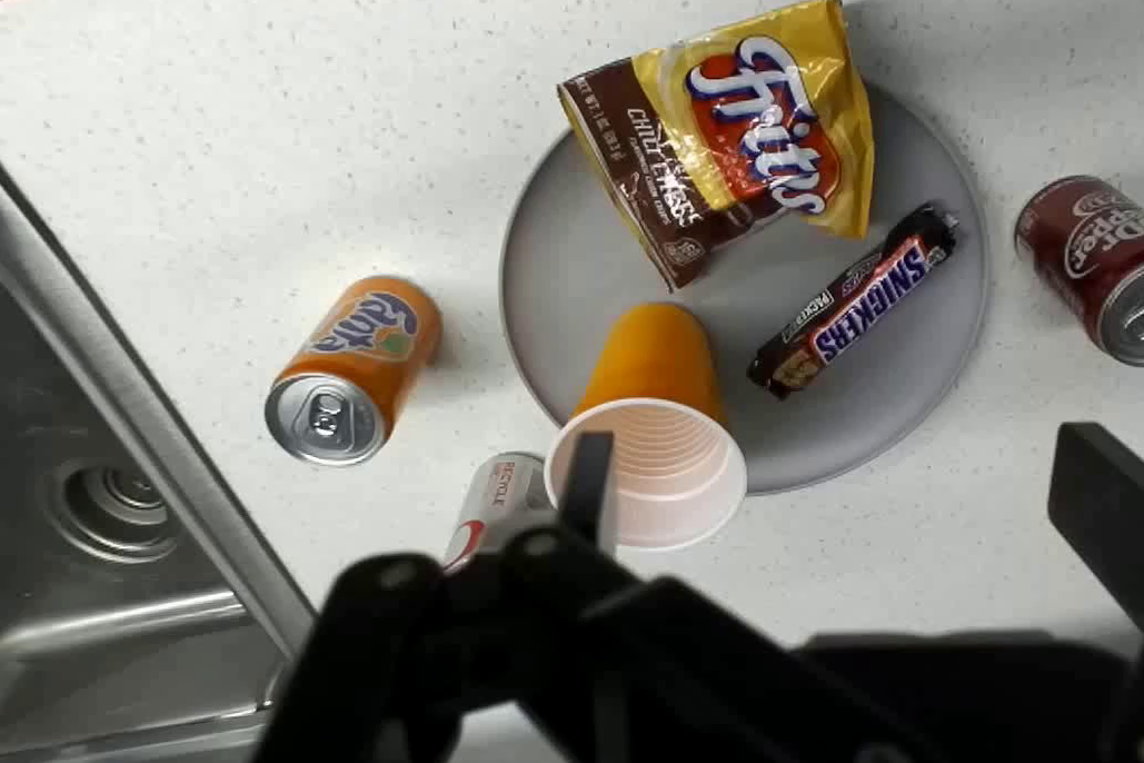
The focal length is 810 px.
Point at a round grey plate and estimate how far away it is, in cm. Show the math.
Location: (578, 273)
Edge pixels: (508, 339), (986, 262)
Size in pixels = √((986 − 508)² + (339 − 262)²) = 484 px
Actual size ≈ 26.5 cm
Depth = focal length × actual size ÷ size in pixels = 810 × 26.5 ÷ 484 = 44.3 cm
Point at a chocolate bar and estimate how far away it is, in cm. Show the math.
Location: (875, 284)
Edge pixels: (760, 385), (952, 216)
Size in pixels = √((952 − 760)² + (385 − 216)²) = 256 px
Actual size ≈ 13.5 cm
Depth = focal length × actual size ÷ size in pixels = 810 × 13.5 ÷ 256 = 42.7 cm
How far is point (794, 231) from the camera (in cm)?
43.4
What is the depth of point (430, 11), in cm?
38.0
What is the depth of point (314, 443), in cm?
38.0
